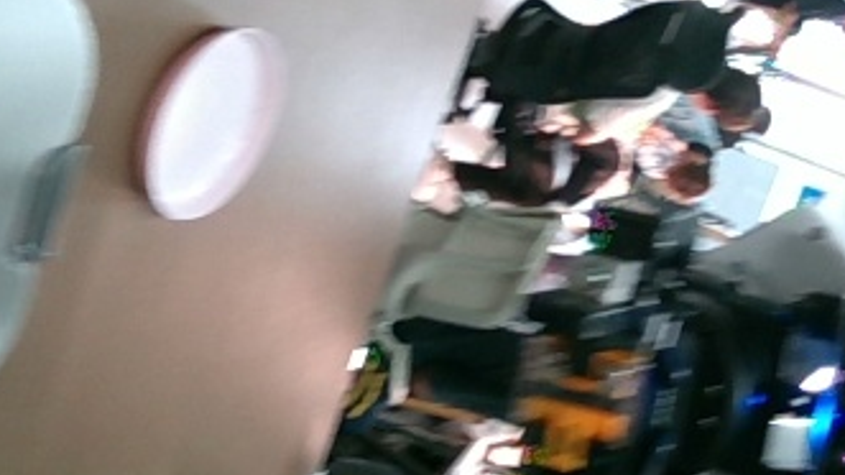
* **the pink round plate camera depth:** 0.90 m
